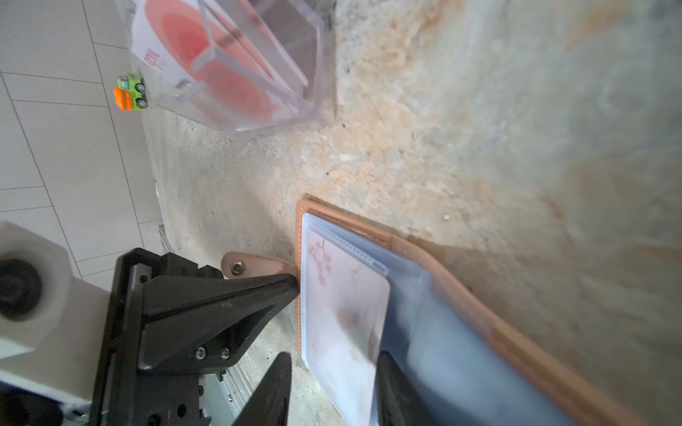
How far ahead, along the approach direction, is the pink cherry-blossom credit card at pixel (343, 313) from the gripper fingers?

Around 27 millimetres

